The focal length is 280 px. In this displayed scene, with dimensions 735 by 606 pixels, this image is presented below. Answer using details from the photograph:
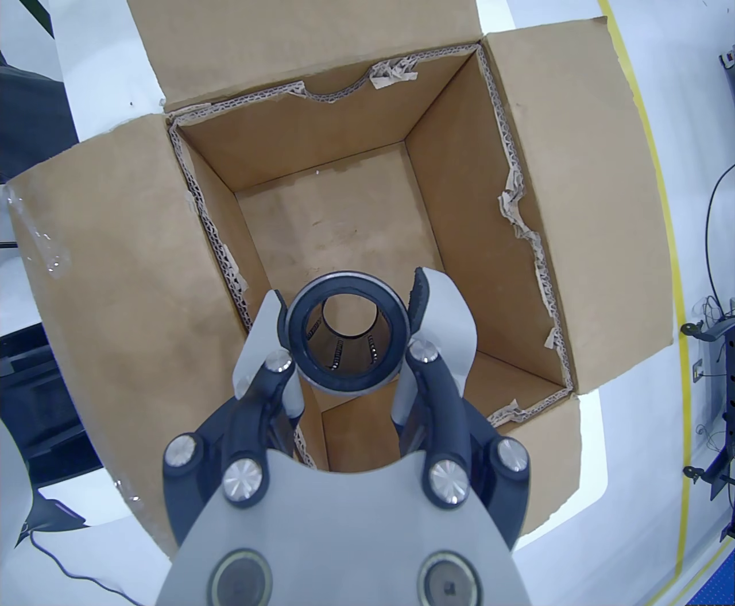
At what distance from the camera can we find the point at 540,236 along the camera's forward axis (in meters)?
0.211

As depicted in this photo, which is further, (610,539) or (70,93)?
(610,539)

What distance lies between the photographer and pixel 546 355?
24.0 cm

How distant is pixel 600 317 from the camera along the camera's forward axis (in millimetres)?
218

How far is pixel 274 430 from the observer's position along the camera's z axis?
0.076 meters

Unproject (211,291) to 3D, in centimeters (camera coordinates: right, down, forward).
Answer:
(-8.9, 0.1, 16.5)

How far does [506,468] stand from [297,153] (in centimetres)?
28.8

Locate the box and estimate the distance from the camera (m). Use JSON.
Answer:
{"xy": [460, 173], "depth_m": 0.264}

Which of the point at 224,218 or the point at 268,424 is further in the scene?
the point at 224,218

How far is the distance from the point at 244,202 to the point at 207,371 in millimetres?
207

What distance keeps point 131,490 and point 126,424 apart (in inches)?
1.92

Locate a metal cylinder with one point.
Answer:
(347,336)

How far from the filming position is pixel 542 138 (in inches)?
7.80

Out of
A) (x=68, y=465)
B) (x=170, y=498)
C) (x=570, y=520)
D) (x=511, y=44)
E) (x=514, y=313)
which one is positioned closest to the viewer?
(x=170, y=498)

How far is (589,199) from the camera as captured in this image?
8.11 inches

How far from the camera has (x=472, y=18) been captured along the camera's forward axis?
7.19 inches

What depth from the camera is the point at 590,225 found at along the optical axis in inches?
8.20

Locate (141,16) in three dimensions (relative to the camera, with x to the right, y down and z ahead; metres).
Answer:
(-0.121, -0.155, 0.136)

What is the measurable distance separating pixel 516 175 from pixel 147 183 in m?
0.255
